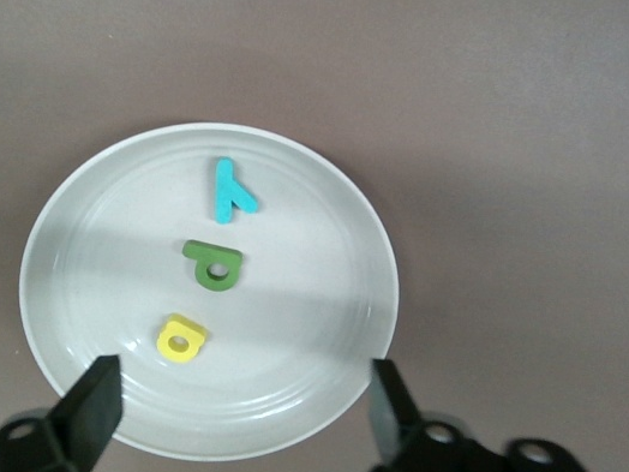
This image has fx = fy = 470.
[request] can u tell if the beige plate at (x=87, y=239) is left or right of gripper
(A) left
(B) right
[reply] A
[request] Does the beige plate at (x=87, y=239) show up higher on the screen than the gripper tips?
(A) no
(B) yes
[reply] B
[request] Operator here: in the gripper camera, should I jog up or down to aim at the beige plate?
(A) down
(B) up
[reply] B
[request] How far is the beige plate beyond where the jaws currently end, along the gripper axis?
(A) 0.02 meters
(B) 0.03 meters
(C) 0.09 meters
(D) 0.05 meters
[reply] C
